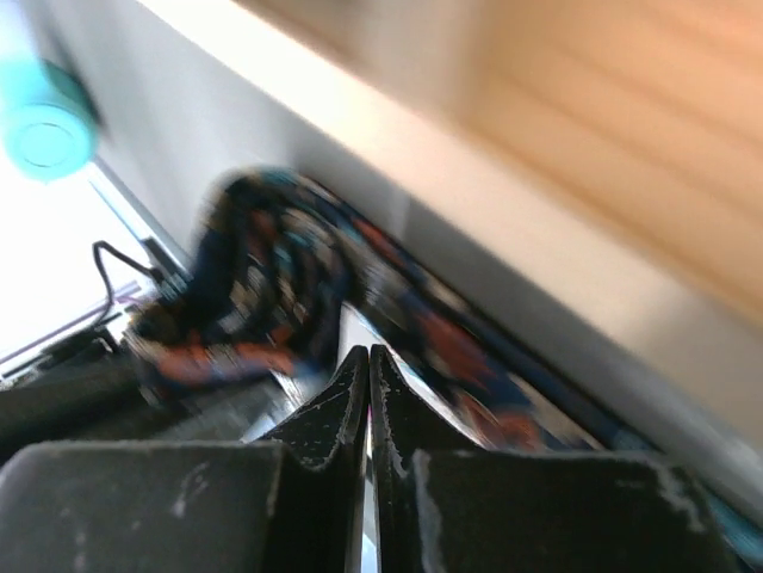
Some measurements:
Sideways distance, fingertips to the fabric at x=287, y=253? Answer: left by 2.4 centimetres
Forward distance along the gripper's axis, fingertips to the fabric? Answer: 1.8 centimetres
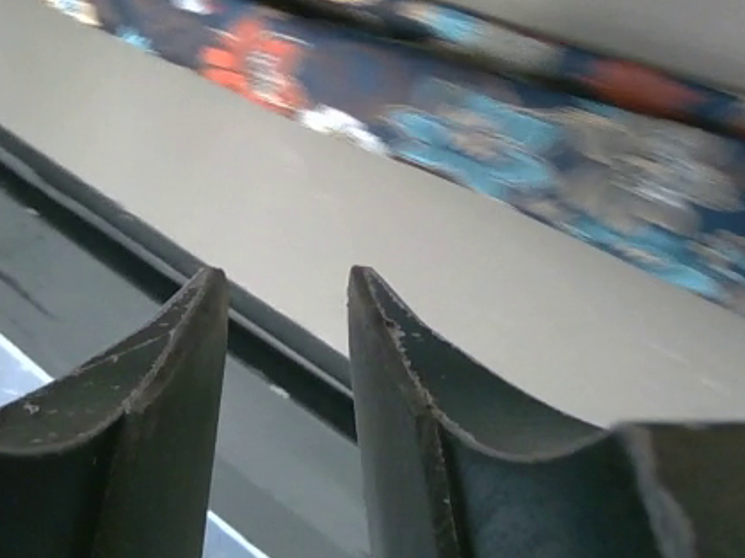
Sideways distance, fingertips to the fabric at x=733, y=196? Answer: right by 9.0 centimetres
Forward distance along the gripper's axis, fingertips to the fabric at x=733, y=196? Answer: 0.6 centimetres
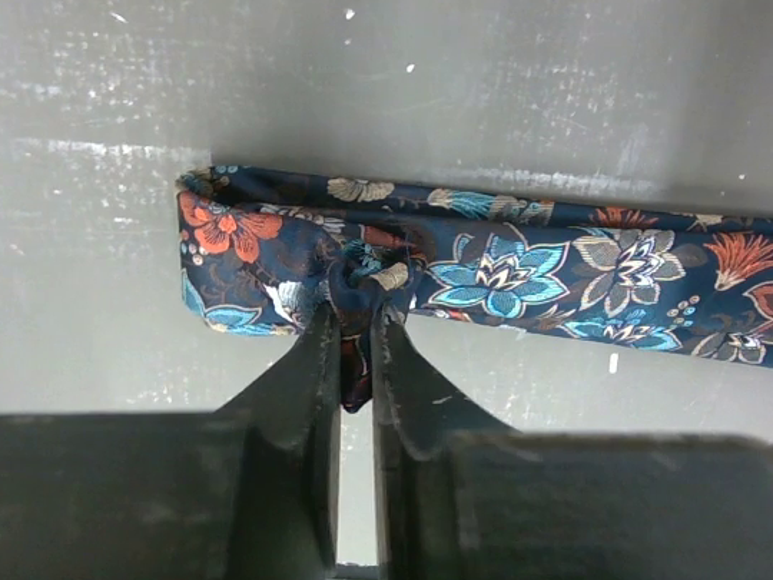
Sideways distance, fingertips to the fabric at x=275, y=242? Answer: left by 2.1 centimetres
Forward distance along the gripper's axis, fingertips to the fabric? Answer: 1.0 centimetres
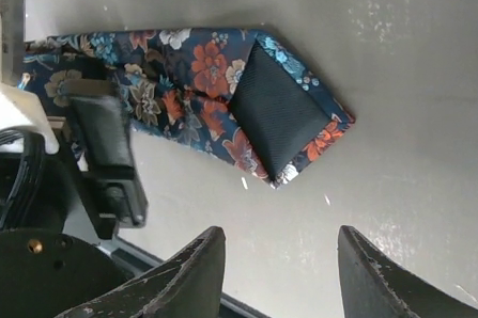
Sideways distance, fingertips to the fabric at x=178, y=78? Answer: left by 6.1 centimetres
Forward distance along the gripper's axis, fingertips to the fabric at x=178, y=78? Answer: 11.9 centimetres
